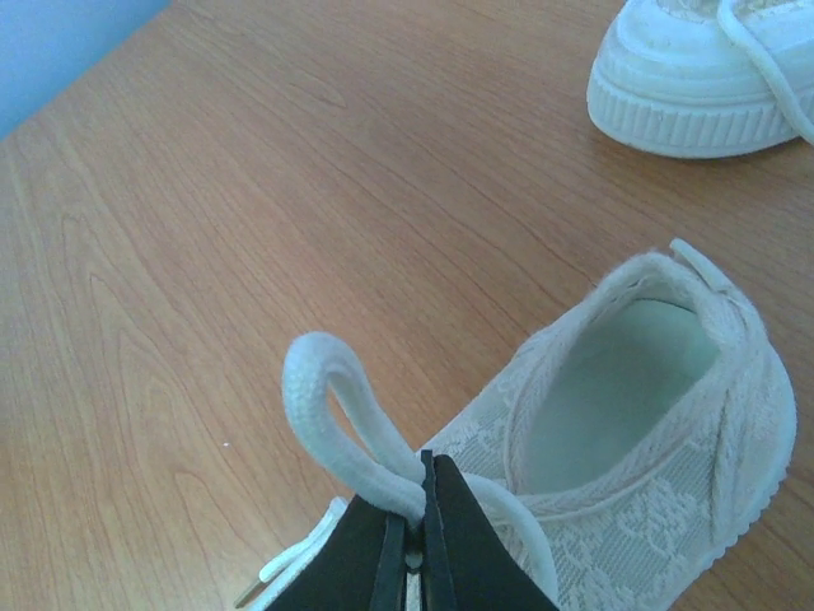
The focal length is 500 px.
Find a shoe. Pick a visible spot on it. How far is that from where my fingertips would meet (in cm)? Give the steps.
Where the fingertips would meet: at (413, 481), depth ≈ 9.5 cm
Shoe: at (640, 420), depth ≈ 14.3 cm
Ahead = object depth - fingertip depth = 14.3 - 9.5 = 4.8 cm
Right of the fingertips ≈ 6.6 cm
Down from the fingertips ≈ 0.0 cm
Total distance = √(ahead² + right² + down²) = √(4.8² + 6.6² + 0.0²) = 8.2 cm
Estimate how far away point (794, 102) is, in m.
0.183
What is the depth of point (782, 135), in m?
0.195
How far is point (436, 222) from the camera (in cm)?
25.6
